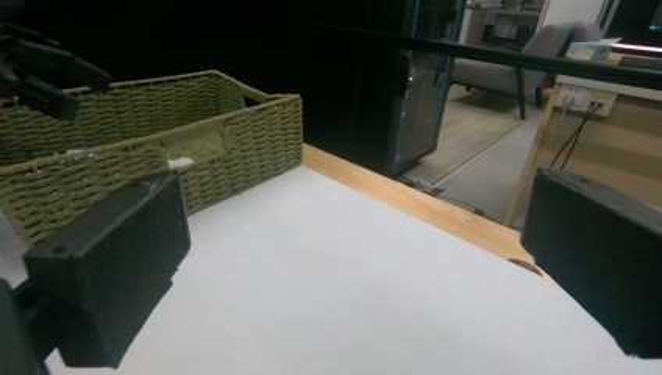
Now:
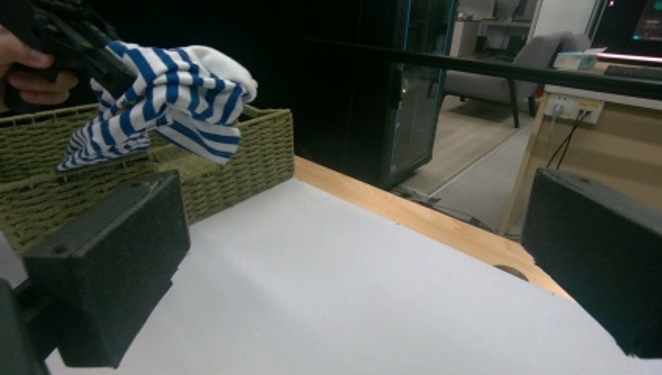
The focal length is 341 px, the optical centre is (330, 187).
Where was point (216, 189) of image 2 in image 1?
[223, 176]
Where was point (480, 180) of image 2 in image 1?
[484, 171]
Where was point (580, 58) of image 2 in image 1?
[593, 48]
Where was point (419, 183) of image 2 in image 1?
[423, 173]
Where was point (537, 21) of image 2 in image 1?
[548, 9]
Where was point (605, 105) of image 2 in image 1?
[617, 97]
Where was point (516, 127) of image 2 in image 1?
[521, 118]
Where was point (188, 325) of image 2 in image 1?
[196, 315]
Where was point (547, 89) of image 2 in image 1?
[558, 80]
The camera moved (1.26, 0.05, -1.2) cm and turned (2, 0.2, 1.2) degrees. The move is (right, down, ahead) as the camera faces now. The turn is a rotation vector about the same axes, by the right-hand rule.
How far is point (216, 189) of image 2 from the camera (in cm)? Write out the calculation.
In image 1: (223, 176)
Lens distortion: small
Without the rotation = (223, 176) rotated by (-2, -0.2, -1.2) degrees = (222, 190)
Shift in x = 222 - 216 = 6 px, too small to triangulate
Depth ~ 48.7 cm
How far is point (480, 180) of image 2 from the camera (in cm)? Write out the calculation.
In image 1: (484, 171)
Lens distortion: small
Without the rotation = (484, 171) rotated by (-2, -0.2, -1.2) degrees = (482, 180)
Shift in x = 482 - 480 = 2 px, too small to triangulate
Depth ~ 204.3 cm
